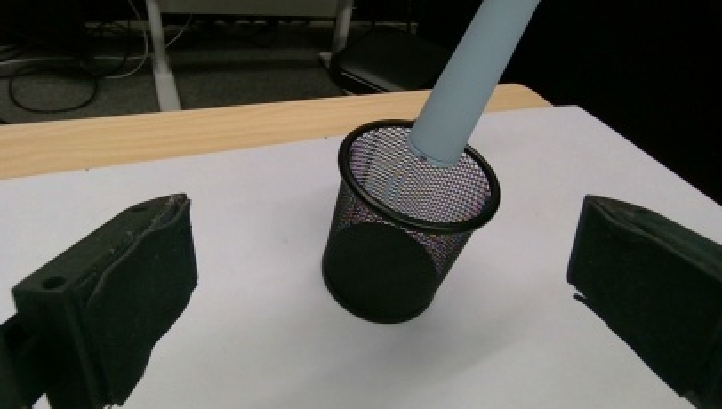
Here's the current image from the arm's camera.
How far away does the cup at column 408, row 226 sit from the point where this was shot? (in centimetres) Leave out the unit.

17.9

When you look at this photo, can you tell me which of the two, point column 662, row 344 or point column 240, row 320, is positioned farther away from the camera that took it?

point column 240, row 320

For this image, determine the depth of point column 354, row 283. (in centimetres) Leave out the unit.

23.4

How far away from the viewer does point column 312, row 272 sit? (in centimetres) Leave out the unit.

26.5

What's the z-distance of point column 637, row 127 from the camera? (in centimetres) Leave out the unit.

72.2

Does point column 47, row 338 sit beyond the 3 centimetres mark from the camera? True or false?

True

